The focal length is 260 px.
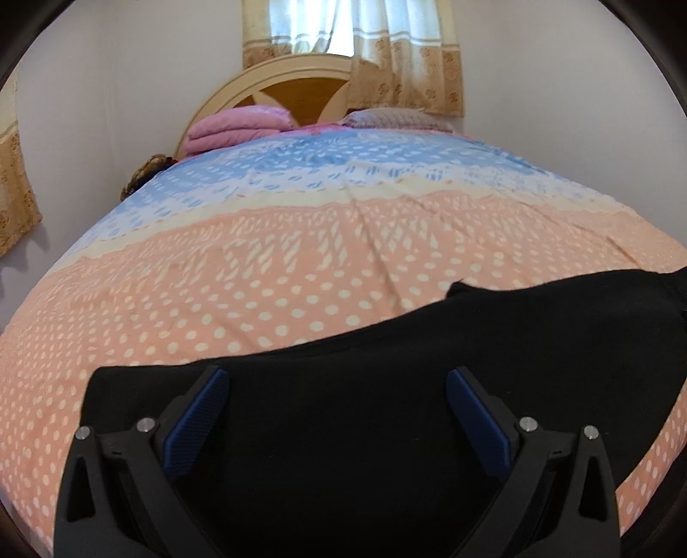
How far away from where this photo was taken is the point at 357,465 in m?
0.08

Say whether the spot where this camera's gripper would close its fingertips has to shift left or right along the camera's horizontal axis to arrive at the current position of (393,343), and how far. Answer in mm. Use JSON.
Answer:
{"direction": "right", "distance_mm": 30}

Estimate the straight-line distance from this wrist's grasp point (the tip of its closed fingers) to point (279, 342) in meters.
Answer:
0.05

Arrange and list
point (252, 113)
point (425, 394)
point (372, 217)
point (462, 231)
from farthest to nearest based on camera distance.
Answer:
point (252, 113), point (372, 217), point (462, 231), point (425, 394)

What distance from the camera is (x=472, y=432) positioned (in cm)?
7.4

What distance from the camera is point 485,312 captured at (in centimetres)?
13.4

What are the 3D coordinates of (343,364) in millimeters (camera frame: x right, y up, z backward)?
(4, -33, -118)

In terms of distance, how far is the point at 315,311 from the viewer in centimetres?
18.8

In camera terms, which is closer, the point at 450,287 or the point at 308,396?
the point at 308,396

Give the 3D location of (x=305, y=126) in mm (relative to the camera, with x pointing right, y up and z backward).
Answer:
(-194, 1061, -1432)

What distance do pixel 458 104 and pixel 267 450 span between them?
2168mm

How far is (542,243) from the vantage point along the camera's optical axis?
0.736 feet

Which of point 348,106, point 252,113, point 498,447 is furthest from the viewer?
point 348,106

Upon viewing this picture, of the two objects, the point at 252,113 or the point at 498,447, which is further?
the point at 252,113

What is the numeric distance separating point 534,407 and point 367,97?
181.8 centimetres

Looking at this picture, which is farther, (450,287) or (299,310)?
(299,310)

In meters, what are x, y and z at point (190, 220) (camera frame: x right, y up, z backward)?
(-0.219, 0.110, -0.344)

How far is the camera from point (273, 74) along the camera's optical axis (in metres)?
1.21

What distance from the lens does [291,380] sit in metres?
0.11

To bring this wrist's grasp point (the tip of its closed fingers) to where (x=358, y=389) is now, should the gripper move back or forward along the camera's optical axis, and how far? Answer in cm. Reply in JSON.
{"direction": "back", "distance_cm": 2.3}

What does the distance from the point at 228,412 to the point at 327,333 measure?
8.7 cm

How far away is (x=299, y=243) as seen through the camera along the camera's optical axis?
0.865 feet

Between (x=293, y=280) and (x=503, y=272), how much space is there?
178 mm

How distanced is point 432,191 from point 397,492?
38.3 cm

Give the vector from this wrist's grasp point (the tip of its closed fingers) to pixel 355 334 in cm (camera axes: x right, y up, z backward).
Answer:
(1.1, 1.3, -1.0)

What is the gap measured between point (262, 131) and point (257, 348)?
1.31m

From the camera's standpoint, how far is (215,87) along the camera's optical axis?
120.5 centimetres
